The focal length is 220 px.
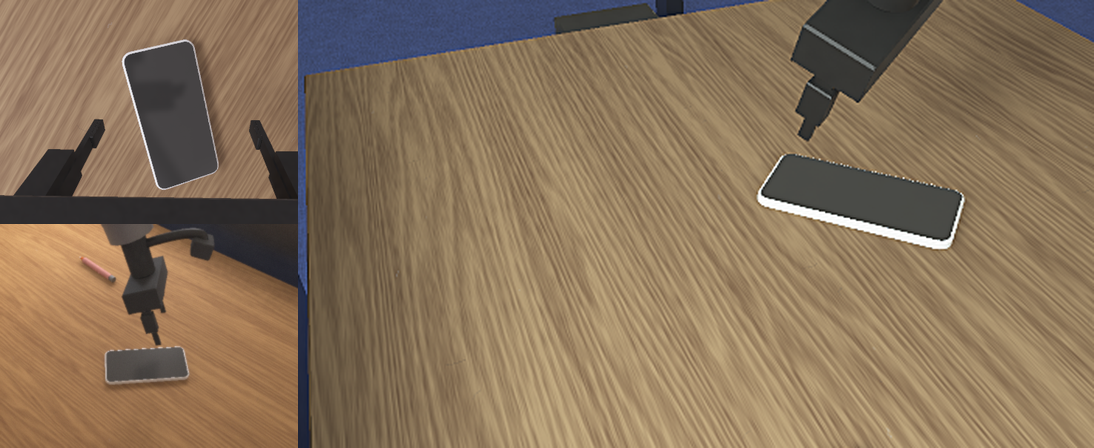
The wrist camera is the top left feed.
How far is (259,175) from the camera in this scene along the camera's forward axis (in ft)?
0.908

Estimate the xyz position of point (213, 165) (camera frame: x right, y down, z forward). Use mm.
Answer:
(77, 63, 259)

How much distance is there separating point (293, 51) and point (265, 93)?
0.061 meters

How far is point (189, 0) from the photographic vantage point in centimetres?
22.0

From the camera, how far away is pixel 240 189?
0.279 meters

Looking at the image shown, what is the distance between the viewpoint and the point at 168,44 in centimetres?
22.2

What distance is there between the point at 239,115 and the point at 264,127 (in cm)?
4.0

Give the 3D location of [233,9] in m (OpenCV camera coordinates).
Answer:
(0.092, -0.112, 0.224)

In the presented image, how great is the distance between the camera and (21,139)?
0.244m

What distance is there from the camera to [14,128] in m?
0.241

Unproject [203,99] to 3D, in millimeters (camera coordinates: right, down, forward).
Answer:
(61, -14, 238)

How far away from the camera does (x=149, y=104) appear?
9.27 inches

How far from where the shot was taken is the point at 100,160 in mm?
256

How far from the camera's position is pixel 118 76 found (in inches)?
9.24
